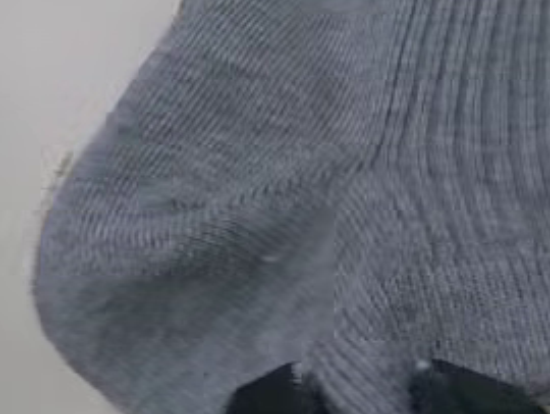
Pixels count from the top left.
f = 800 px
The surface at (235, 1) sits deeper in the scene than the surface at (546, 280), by 45 mm.
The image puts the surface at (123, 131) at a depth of 137 mm.
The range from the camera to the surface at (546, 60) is 122 mm.
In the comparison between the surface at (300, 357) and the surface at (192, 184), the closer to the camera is the surface at (300, 357).
